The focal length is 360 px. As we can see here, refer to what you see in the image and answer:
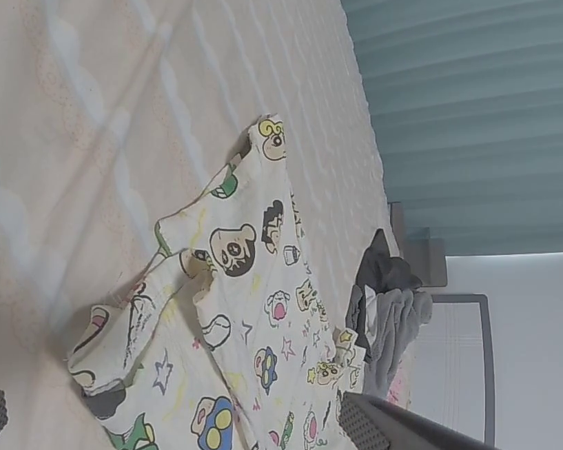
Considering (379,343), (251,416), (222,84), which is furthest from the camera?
(379,343)

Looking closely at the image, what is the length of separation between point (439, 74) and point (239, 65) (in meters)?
1.396

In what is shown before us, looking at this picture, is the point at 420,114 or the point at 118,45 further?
the point at 420,114

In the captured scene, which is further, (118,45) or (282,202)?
(282,202)

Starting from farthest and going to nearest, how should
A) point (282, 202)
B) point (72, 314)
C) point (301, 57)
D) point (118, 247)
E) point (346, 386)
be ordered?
point (346, 386), point (301, 57), point (282, 202), point (118, 247), point (72, 314)

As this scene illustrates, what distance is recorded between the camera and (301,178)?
48.1 centimetres

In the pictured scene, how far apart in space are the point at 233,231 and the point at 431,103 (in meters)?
1.541

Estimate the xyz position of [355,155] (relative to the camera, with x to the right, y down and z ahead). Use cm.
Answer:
(18.9, -17.0, 90.5)

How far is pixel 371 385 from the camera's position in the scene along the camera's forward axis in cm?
74.3

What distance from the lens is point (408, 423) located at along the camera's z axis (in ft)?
0.252

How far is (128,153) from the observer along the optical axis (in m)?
0.187

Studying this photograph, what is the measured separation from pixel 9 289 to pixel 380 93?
166.4 cm

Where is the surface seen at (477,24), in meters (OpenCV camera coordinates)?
(0.806, -0.754, 1.266)

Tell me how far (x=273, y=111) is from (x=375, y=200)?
82.8 centimetres

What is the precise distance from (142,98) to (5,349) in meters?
0.162

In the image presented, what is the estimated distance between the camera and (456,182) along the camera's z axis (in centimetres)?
177.5

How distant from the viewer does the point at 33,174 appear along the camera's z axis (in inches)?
5.03

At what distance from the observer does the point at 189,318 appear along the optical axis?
210mm

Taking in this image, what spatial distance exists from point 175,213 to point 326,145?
1.505 ft

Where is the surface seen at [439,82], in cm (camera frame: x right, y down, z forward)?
(69.2, -58.6, 146.7)

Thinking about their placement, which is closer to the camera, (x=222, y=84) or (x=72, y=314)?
(x=72, y=314)

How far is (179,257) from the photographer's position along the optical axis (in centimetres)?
21.5

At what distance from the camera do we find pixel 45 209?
13.3 cm
